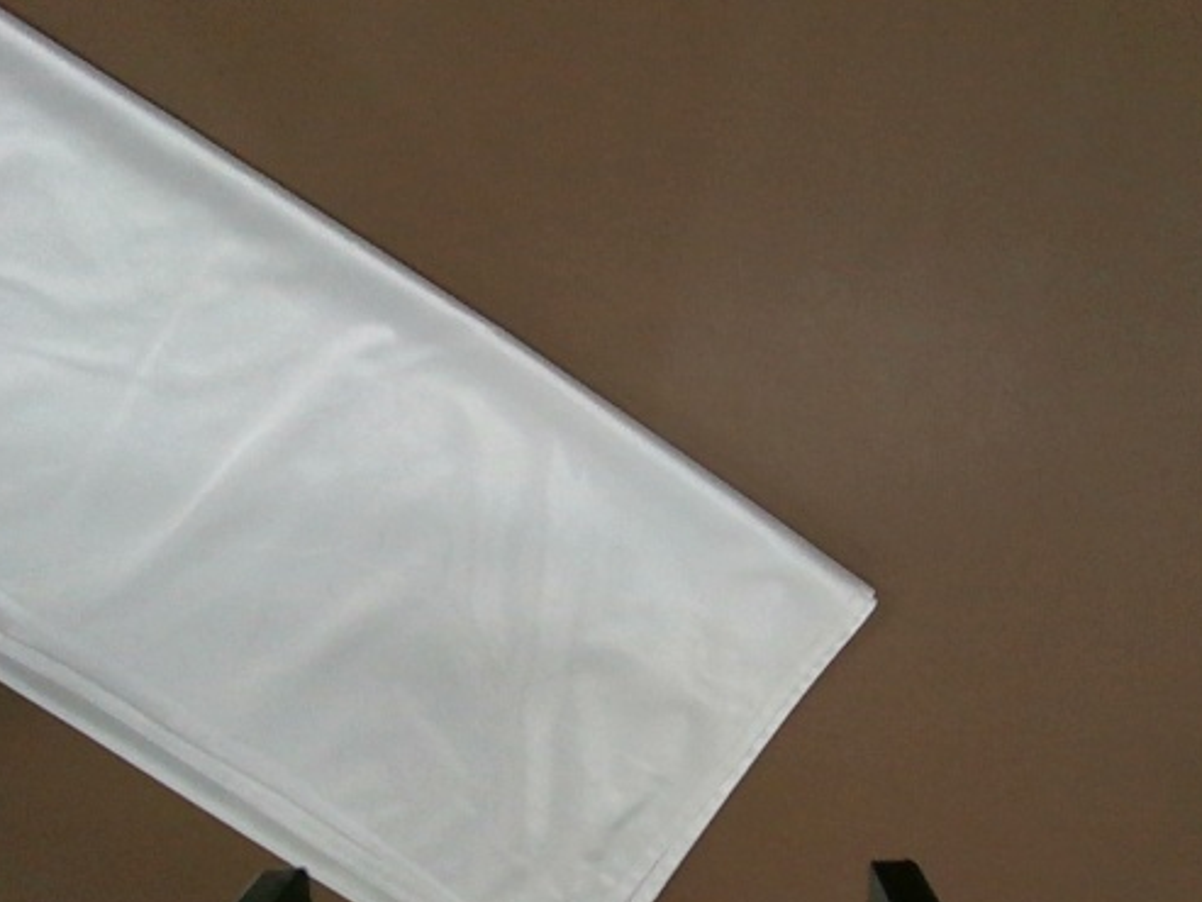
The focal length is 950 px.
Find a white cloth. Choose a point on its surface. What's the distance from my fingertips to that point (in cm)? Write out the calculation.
Where the fingertips would meet: at (594, 876), depth ~ 16.4 cm
White cloth: at (220, 486), depth ~ 58.3 cm
Forward = object depth - fingertip depth = 58.3 - 16.4 = 41.9 cm
Right of the fingertips ~ -25.9 cm
Down from the fingertips ~ -8.9 cm
Straight-line distance = sqrt(forward**2 + right**2 + down**2) = sqrt(41.9**2 + (-25.9)**2 + (-8.9)**2) = 50.1 cm
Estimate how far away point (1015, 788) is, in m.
0.594
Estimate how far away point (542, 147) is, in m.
0.560
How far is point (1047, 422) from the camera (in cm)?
57.1
